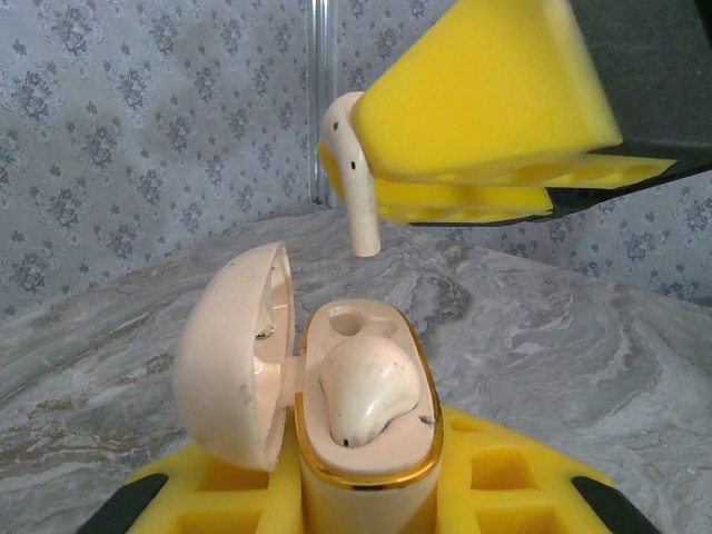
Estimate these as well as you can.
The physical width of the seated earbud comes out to 14 millimeters.
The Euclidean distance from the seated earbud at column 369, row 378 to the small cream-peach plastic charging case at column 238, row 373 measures 18 millimeters.
